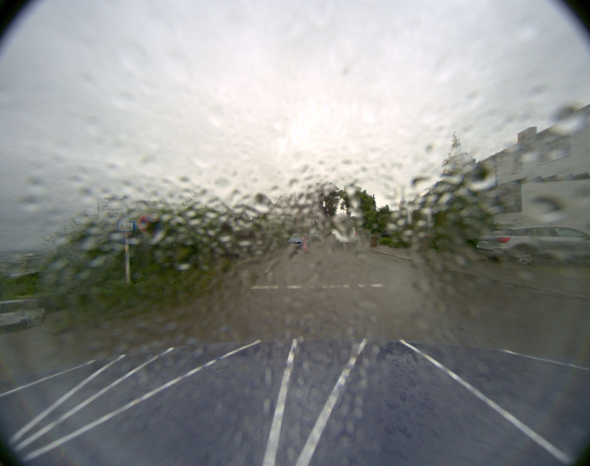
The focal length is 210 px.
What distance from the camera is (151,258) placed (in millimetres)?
6260

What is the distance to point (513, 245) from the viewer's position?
774cm

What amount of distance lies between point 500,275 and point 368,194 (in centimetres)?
7779

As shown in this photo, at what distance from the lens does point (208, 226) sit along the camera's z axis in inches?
259

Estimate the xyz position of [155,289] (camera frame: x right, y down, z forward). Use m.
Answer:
(-3.44, 1.32, 5.04)

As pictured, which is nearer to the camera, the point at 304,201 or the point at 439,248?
the point at 439,248

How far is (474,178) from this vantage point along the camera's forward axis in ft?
60.0

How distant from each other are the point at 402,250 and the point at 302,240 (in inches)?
299

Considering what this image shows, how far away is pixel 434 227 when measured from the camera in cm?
1263

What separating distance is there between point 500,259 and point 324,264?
22.7 ft

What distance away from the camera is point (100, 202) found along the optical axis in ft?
20.6

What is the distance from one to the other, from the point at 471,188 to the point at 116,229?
21.7 meters

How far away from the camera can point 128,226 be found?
5.43m

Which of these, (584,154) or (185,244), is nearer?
(185,244)

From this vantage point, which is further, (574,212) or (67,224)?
(574,212)

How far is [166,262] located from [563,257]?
14.2 meters

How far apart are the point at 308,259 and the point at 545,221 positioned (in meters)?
13.5

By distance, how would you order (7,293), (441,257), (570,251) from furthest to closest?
1. (7,293)
2. (441,257)
3. (570,251)

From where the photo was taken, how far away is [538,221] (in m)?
11.8

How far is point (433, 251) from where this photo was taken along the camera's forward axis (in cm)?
1251

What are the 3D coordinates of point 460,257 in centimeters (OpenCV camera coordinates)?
(855, 115, 1076)

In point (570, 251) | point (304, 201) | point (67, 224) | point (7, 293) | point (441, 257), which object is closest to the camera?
point (67, 224)

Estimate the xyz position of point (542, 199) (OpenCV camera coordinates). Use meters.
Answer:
(13.91, -2.00, 11.72)
